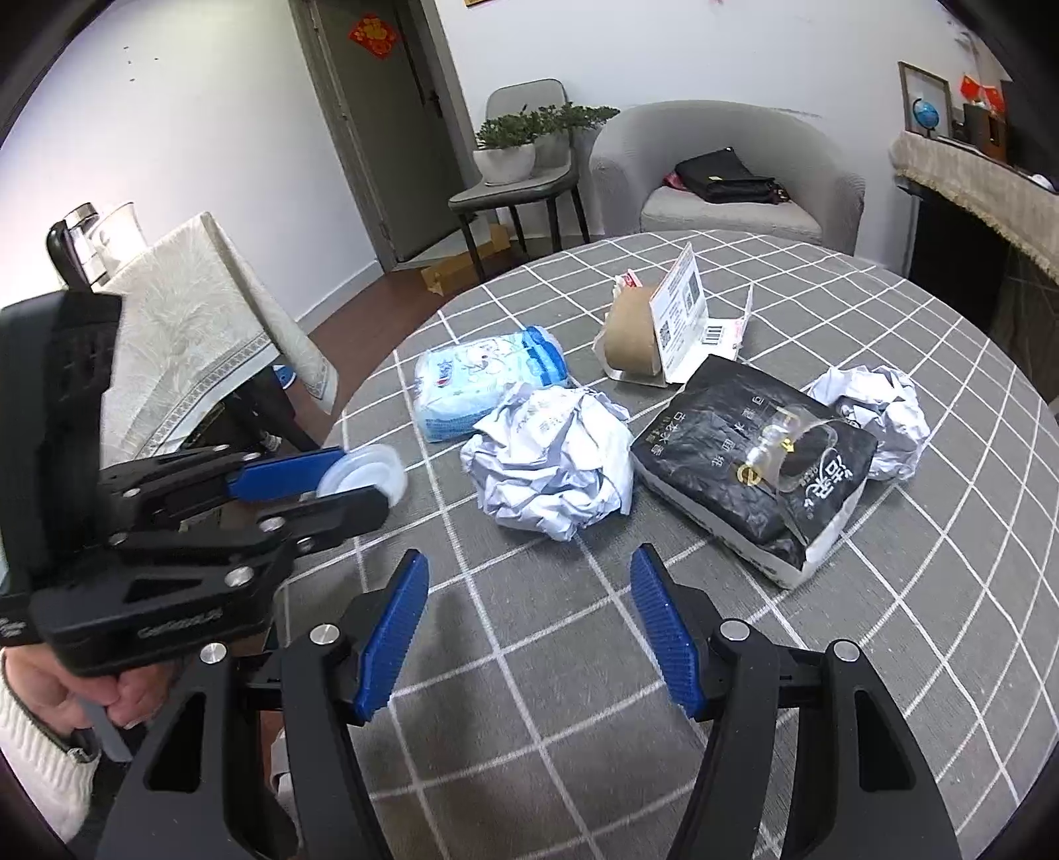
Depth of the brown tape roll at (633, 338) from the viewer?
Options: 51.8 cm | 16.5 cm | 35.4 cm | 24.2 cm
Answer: 16.5 cm
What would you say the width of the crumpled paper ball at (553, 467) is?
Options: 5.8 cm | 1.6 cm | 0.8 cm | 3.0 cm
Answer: 5.8 cm
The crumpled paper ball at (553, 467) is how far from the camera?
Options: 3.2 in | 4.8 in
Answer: 4.8 in
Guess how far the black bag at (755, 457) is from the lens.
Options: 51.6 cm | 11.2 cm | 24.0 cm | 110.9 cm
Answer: 11.2 cm
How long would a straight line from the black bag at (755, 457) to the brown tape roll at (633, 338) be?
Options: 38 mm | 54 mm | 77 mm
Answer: 77 mm
